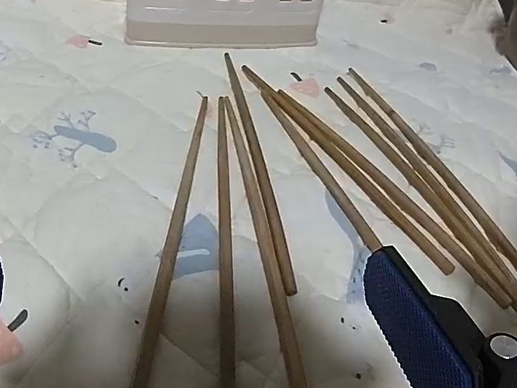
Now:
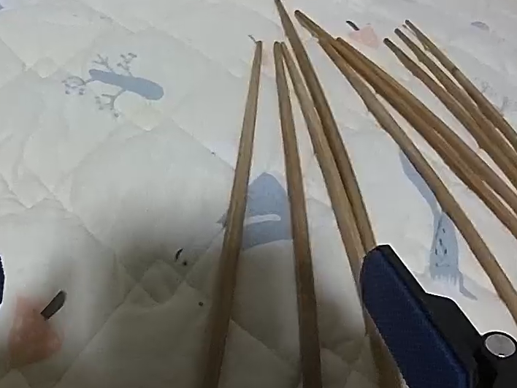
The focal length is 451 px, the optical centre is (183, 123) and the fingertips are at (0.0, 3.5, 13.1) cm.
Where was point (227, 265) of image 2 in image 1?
[160, 291]
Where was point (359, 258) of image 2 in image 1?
[277, 284]
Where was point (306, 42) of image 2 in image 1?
[249, 95]
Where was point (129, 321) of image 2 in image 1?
[77, 334]
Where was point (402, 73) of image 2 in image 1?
[339, 119]
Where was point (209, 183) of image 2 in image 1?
[149, 223]
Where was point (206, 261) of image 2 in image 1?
[143, 288]
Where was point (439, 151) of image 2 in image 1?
[367, 190]
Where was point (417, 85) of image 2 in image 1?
[352, 129]
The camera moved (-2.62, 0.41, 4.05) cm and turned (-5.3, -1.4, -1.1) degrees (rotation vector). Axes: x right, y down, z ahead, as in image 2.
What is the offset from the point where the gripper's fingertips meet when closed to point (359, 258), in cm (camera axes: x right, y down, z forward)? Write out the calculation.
Match in image 1: (277, 284)
Lens distortion: too large to triangulate
Estimated depth: about 18.2 cm
Right of the camera: about 7.8 cm
Down from the camera: about 5.9 cm
From the fingertips = (right, down, depth) - fingertips = (7.8, 5.9, 18.2) - (0.0, 3.5, 13.1) = (7.8, 2.4, 5.1) cm
Between the fingers? no
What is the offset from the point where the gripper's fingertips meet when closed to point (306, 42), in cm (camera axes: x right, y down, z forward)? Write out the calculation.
Match in image 1: (249, 95)
Lens distortion: too large to triangulate
Estimated depth: about 31.2 cm
Right of the camera: about 8.8 cm
Down from the camera: about -5.8 cm
From the fingertips = (right, down, depth) - fingertips = (8.8, -5.8, 31.2) - (0.0, 3.5, 13.1) = (8.8, -9.3, 18.1) cm
Between the fingers? no
